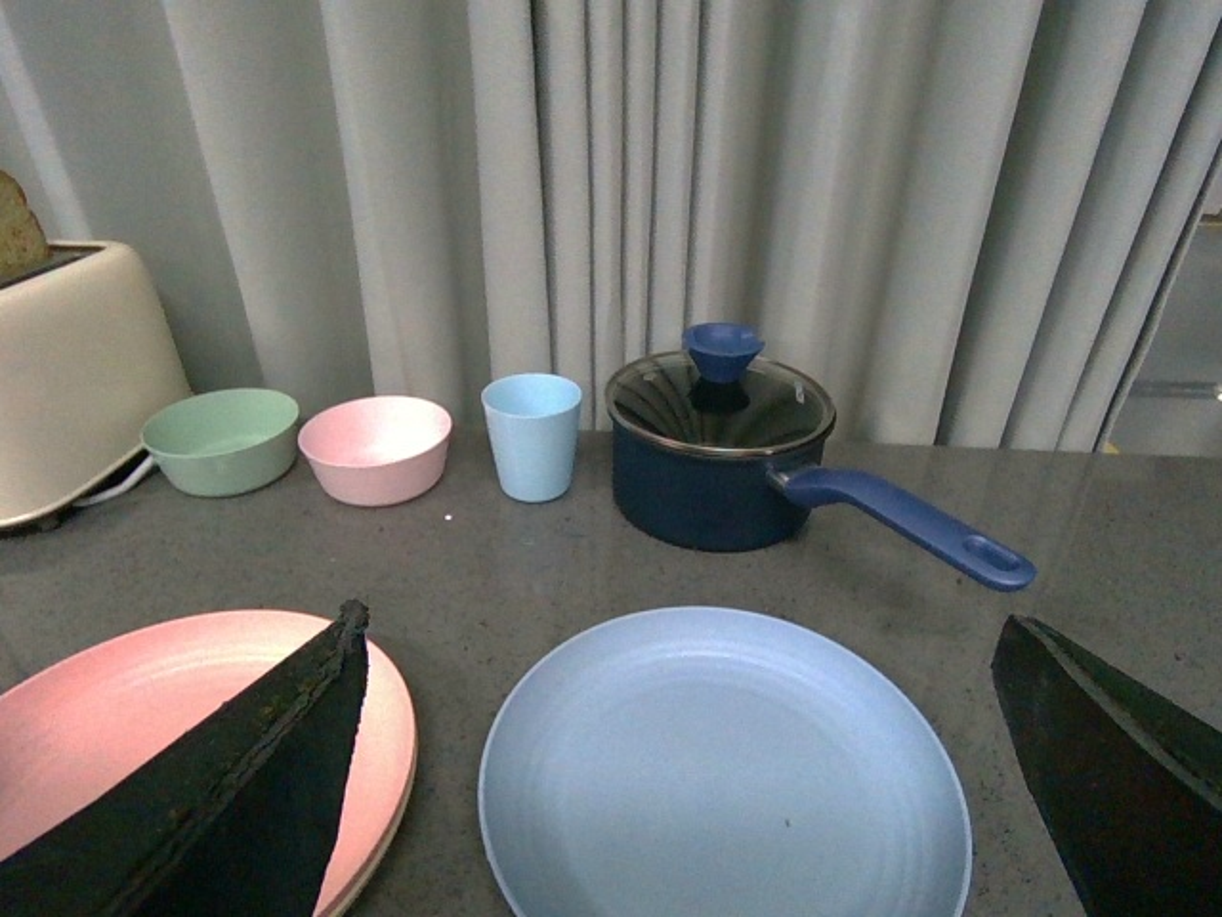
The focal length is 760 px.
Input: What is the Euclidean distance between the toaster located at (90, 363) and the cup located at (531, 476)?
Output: Somewhere around 35.3 cm.
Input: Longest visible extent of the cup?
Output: That's around 10.8 cm.
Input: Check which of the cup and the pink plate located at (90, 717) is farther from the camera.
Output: Farther: the cup
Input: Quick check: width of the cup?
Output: roughly 6.6 cm
